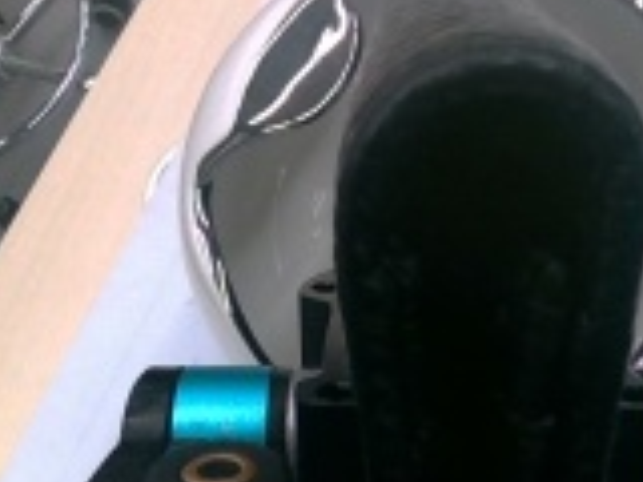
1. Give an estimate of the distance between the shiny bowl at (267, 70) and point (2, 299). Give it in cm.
Approx. 22.7 cm.
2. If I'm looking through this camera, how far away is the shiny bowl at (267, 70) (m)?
Approx. 0.205 m.
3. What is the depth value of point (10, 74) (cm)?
Approx. 122.6 cm.
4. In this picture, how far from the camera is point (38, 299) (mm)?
Approx. 375 mm.
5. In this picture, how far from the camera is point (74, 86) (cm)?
Approx. 120.5 cm.
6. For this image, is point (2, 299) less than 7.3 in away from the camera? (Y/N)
N.
